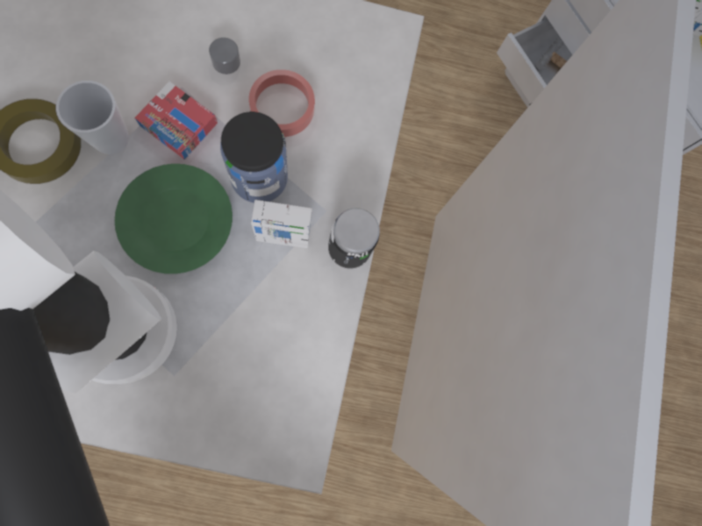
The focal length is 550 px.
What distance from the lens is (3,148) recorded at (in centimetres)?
72.7

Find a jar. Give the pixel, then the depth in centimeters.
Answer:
[353,238], 66.0 centimeters

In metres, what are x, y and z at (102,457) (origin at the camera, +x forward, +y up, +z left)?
(1.510, -0.537, 0.688)

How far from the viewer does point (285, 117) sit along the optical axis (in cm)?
79.0

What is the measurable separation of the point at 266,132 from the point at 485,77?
1.427 meters

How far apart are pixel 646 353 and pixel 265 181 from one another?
0.457m

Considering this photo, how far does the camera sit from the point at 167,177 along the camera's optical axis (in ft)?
2.439

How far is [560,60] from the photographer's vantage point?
162.8 cm

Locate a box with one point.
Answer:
[176,120]

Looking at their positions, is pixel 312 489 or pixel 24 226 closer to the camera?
pixel 24 226

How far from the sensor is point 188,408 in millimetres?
696

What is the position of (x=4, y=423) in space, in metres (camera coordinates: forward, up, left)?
(0.336, -0.099, 0.213)

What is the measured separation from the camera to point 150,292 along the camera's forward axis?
686 millimetres

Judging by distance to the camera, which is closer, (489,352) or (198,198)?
(198,198)

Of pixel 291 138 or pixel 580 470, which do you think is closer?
pixel 580 470

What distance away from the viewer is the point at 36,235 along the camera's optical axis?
0.386m

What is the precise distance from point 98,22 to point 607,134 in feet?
2.371

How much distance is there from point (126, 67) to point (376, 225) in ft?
1.438

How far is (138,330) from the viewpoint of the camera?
57.1 cm
